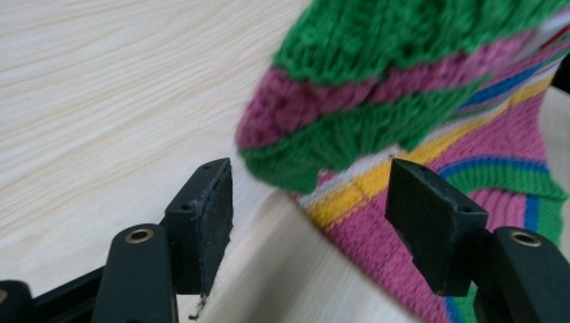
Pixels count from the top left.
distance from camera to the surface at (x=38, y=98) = 6 in
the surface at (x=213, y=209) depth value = 3 in
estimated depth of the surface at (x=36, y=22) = 8 in
